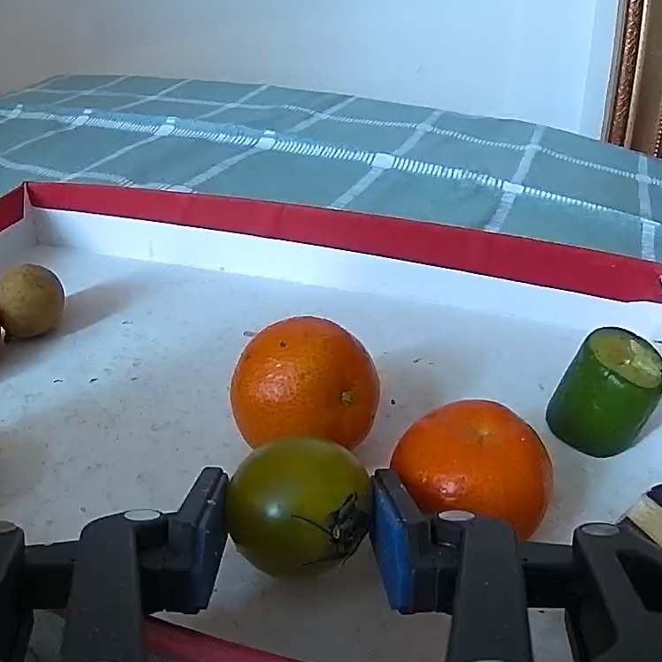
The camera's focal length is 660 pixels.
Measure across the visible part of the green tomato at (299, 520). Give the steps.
True span ≈ 2.8 cm
Edges: (299, 437), (299, 576)
Span in pixels = 576 − 437 = 139 px
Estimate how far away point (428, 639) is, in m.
0.148
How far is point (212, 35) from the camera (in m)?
0.809
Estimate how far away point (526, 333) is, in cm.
25.5
